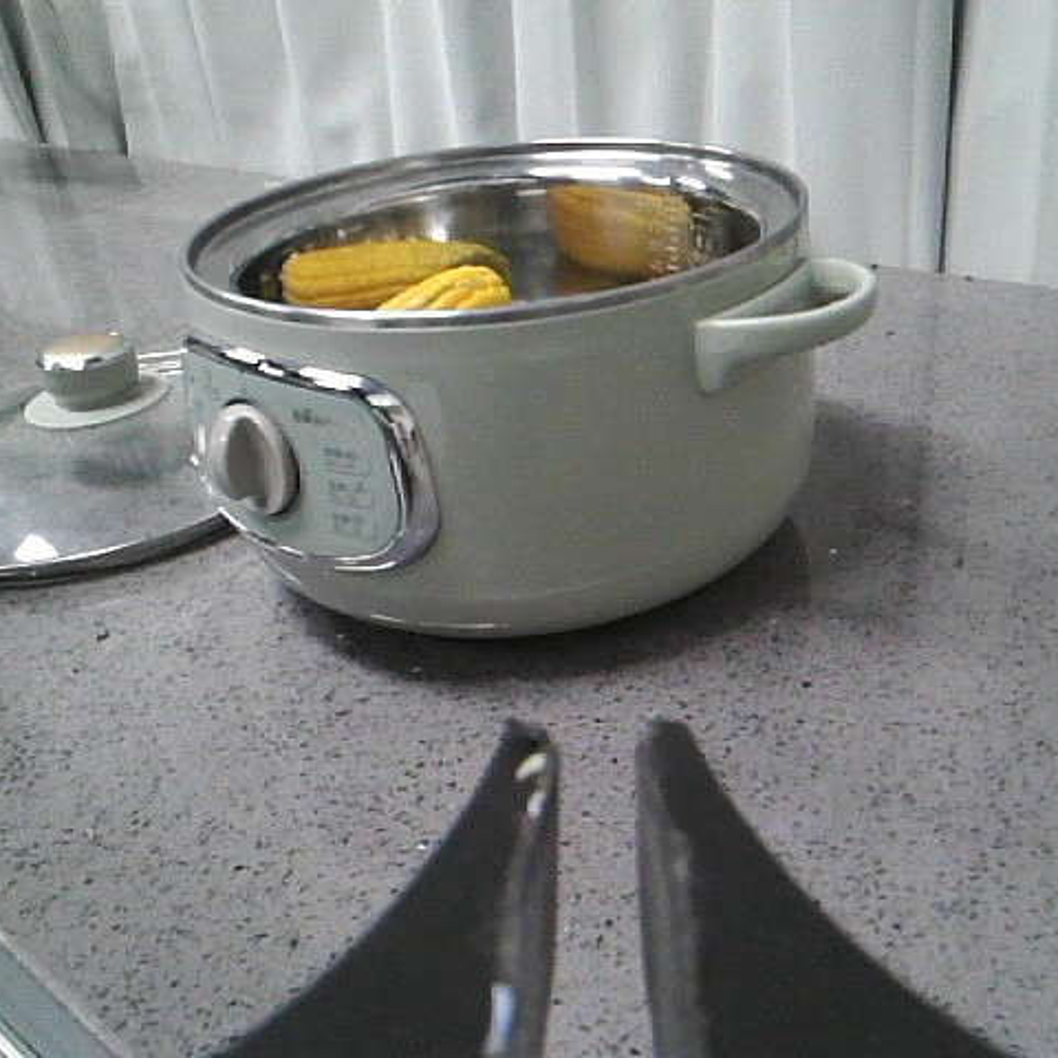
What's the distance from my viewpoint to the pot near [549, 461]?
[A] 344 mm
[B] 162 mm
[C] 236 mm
A

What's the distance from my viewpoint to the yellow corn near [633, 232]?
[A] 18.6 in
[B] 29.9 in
A

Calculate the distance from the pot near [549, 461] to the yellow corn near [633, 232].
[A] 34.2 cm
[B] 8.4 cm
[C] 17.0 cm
C

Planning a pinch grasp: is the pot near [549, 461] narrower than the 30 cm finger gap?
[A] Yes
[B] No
A

